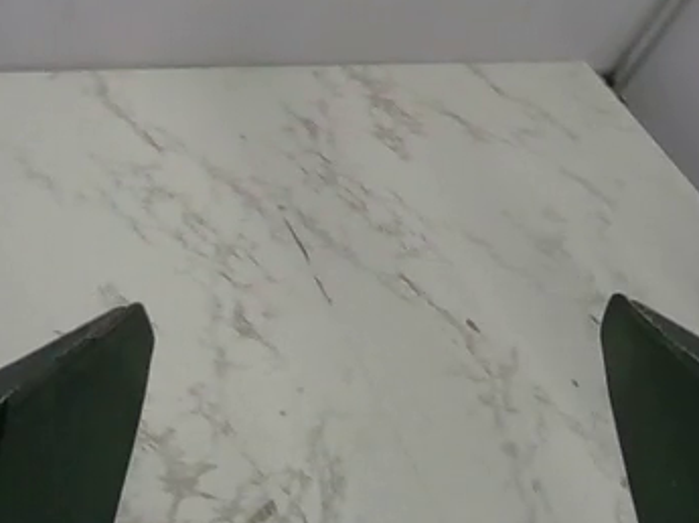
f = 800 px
Taking depth into account, point (21, 374) and point (390, 333) are 504 millimetres apart.
For point (242, 392) versus point (586, 424), closer to the camera is point (242, 392).
From the lens, point (21, 374) is about 107 millimetres away.
Point (71, 177) lies at roughly 593 millimetres from the camera.
